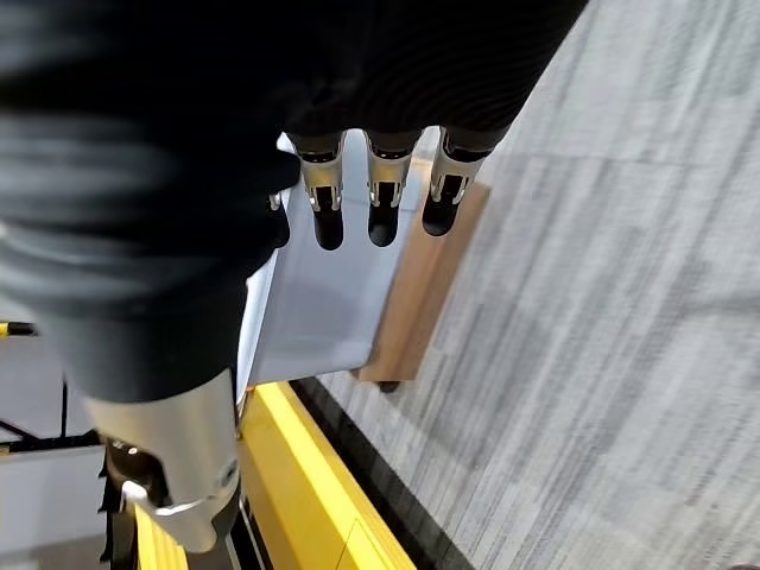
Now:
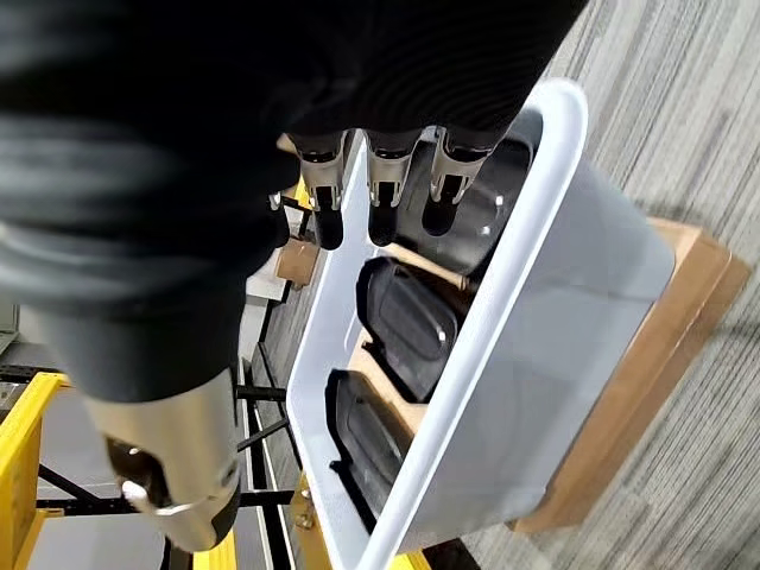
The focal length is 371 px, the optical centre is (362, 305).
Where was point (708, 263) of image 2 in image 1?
hidden
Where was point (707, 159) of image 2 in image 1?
hidden
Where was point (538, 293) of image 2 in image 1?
hidden
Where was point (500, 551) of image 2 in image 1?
[373, 416]
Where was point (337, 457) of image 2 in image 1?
hidden
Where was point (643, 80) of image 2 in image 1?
hidden
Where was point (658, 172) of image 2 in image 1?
hidden
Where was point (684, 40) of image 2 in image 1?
hidden
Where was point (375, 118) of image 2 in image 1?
on the gripper
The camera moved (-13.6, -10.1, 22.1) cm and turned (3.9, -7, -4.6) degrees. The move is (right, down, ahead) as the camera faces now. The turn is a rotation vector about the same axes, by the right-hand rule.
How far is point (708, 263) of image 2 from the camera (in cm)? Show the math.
Match in image 1: hidden, so can't triangulate
Depth by eye ≈ 42.4 cm
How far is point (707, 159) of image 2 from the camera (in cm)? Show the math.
Match in image 1: hidden, so can't triangulate
Depth by eye ≈ 50.9 cm
